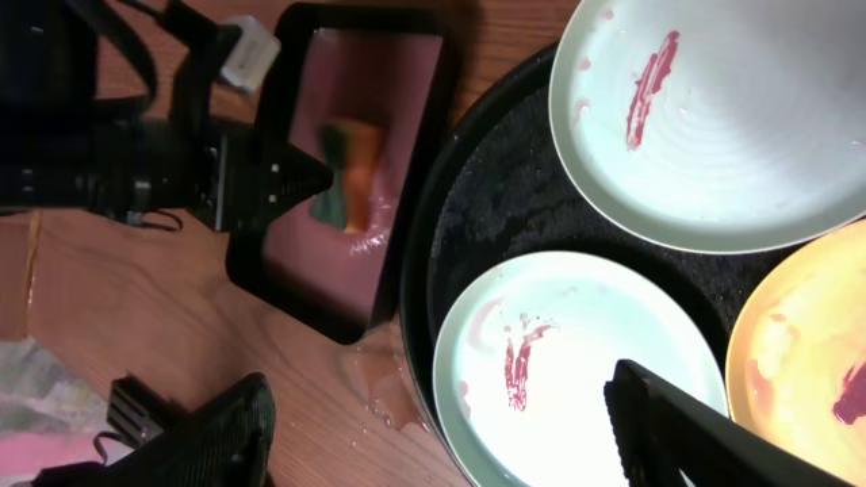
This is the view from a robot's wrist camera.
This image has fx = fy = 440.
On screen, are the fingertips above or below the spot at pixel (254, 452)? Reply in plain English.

The fingertips appear above the spot at pixel (254, 452) in the 2D image.

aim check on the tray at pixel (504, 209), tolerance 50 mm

no

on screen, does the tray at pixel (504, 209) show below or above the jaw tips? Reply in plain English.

The tray at pixel (504, 209) appears above the jaw tips in the photo.

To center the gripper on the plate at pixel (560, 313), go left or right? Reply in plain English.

Right, that's it.

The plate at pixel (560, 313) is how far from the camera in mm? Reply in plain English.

The plate at pixel (560, 313) sits about 295 mm away.

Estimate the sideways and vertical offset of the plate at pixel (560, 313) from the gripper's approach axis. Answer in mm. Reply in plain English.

To center the plate at pixel (560, 313) on the tool axis, the gripper moves 87 mm to the right and 95 mm down.

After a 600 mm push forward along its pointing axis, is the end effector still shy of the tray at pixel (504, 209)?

no

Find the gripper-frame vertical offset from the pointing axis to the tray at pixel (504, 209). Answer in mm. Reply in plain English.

The up/down move of the end effector in its own frame that lines it up with the tray at pixel (504, 209) is 41 mm down.

